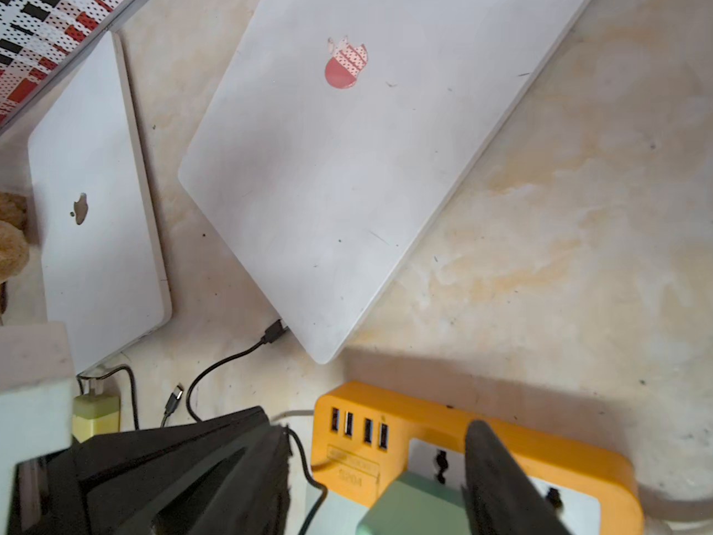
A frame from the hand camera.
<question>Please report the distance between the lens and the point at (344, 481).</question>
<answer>21.4 cm</answer>
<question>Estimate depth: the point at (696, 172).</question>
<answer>15.7 cm</answer>
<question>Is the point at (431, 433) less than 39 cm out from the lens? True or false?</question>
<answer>true</answer>
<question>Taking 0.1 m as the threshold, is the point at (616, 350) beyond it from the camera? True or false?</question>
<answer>true</answer>
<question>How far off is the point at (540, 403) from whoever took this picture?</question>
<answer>18.9 cm</answer>
